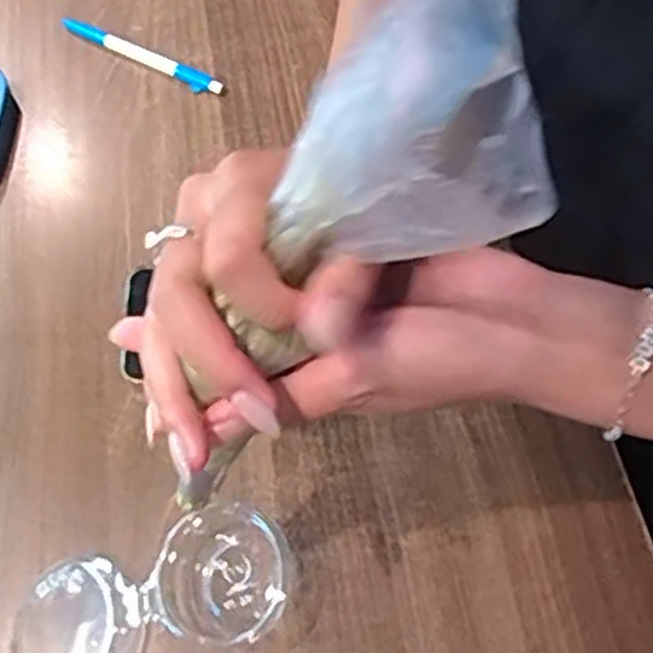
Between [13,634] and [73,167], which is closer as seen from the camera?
[13,634]

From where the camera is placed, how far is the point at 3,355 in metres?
0.474

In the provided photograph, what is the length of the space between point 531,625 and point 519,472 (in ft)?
0.231

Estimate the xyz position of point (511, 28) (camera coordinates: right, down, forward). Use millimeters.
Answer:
(46, -75, 203)

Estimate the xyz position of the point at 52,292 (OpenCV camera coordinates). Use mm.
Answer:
(-164, -22, 491)

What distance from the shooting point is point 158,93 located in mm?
557

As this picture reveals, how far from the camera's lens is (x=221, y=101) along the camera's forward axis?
551 mm

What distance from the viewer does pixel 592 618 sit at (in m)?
0.414

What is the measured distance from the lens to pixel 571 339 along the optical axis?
293 mm

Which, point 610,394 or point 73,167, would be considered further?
point 73,167

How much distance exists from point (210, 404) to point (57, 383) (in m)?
0.209

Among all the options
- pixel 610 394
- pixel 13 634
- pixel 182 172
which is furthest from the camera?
pixel 182 172

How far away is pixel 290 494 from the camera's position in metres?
0.439

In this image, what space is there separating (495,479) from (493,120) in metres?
0.264

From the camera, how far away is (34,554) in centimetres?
42.7

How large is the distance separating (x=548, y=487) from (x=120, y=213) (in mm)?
293

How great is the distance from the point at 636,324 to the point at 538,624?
0.179 m

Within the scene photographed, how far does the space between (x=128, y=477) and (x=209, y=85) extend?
0.264 metres

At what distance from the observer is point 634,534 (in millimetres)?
431

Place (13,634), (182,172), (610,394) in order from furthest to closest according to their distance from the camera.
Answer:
1. (182,172)
2. (13,634)
3. (610,394)

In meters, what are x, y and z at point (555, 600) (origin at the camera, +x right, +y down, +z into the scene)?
(0.107, 0.125, 0.418)

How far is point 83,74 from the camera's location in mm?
570
